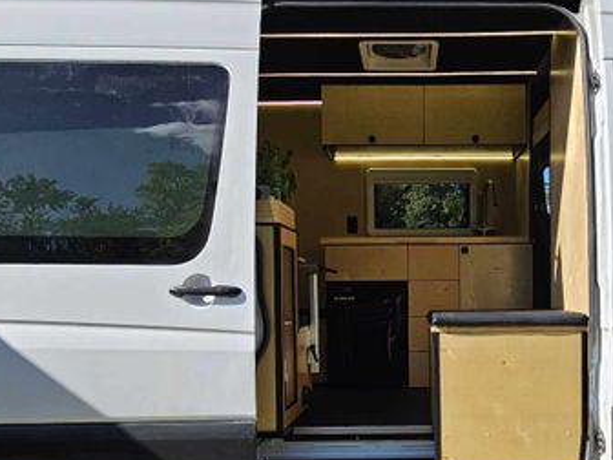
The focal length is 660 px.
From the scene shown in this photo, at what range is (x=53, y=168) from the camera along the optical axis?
113 inches

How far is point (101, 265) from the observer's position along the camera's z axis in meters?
2.71

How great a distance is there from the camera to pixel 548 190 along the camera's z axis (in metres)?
4.22

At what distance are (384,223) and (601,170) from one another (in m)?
3.39

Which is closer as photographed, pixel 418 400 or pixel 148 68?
pixel 148 68

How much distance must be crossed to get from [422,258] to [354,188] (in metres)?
1.07

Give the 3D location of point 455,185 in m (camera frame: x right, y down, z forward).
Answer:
(1.37, -0.39, 5.91)

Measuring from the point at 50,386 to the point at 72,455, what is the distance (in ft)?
0.91

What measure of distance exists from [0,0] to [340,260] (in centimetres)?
311

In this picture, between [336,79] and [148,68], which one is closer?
[148,68]

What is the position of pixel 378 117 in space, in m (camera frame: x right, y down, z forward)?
(0.64, -0.91, 5.63)

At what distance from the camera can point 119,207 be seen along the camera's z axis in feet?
9.21

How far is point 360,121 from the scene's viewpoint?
5648mm

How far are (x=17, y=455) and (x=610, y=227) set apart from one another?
98.2 inches

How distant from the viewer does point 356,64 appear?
4606 millimetres

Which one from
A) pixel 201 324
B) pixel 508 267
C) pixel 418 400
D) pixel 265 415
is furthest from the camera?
pixel 508 267

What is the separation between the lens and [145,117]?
2.87 m

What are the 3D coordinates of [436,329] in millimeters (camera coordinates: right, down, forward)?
(591, 448, 2873)

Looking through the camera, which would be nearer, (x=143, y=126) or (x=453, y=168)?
(x=143, y=126)

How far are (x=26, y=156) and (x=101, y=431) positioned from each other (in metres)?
1.12

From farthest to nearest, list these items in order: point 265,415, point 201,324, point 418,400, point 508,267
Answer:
1. point 508,267
2. point 418,400
3. point 265,415
4. point 201,324

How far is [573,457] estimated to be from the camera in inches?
106

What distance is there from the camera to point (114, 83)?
2.88m
